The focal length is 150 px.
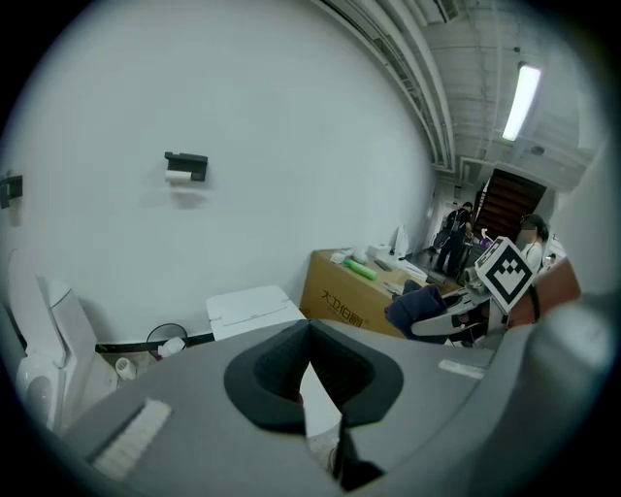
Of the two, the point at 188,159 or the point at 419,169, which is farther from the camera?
the point at 419,169

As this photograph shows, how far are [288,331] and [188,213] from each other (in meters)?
0.72

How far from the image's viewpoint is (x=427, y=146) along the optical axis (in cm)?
192.8

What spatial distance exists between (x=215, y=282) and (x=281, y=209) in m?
0.56

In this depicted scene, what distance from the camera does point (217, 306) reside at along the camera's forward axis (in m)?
0.56

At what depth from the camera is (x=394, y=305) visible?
19.6 cm

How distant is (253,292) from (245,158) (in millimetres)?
661

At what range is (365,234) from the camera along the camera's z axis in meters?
1.45

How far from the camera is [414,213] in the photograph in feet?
7.64

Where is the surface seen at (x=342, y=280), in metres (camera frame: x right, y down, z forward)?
(0.195, 0.197, 0.866)

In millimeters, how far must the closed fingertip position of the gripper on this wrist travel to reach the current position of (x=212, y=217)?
707

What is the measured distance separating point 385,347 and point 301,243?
36.57 inches

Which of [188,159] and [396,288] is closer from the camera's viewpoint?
[188,159]

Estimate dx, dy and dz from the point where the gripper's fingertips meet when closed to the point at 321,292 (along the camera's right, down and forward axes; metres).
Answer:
(0.075, 0.265, 0.897)

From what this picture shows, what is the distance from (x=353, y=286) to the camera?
79.7 centimetres

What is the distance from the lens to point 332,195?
0.99m

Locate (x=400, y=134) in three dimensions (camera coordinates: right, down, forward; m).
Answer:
(1.034, -1.302, 1.269)

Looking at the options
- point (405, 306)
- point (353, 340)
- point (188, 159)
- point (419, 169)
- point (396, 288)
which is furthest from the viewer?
point (419, 169)

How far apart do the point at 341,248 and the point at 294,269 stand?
48.1 centimetres

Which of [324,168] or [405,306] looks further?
[324,168]

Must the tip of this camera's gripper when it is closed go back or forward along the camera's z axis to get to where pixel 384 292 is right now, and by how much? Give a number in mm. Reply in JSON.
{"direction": "forward", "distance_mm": 565}

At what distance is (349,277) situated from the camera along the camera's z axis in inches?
32.38

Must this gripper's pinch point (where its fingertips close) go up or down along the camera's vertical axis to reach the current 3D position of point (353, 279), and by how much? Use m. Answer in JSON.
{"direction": "down", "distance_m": 0.124}

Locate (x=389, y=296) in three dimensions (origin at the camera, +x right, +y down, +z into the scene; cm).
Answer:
(38.8, 23.8, 64.3)

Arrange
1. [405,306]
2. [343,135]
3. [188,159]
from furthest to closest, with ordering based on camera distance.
[343,135] → [188,159] → [405,306]

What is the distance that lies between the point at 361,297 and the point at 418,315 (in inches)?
24.61

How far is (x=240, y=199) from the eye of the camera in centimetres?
65.4
